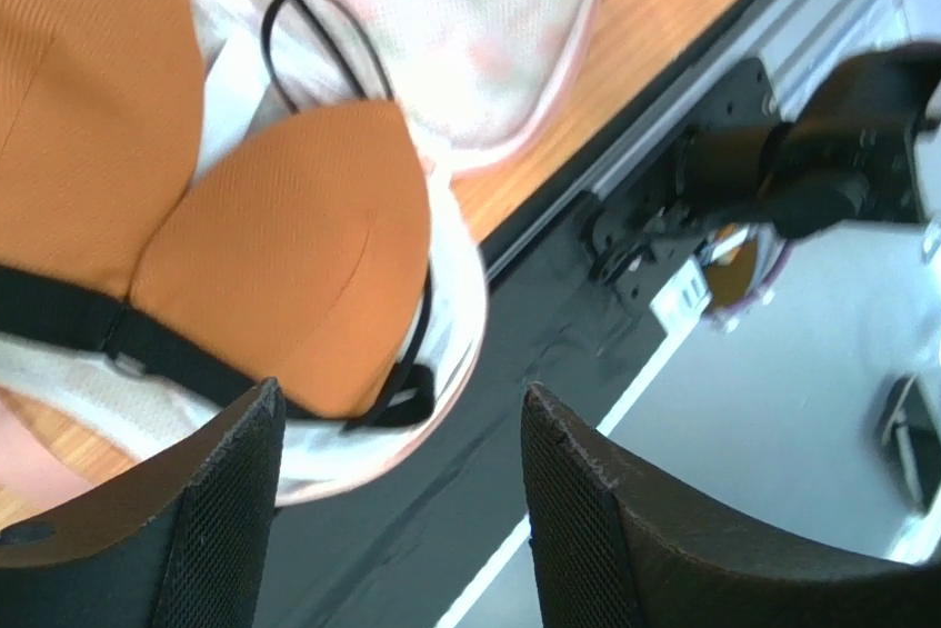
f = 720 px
Distance from the fingertips to the bra at (x=1, y=79): 0.182 metres.
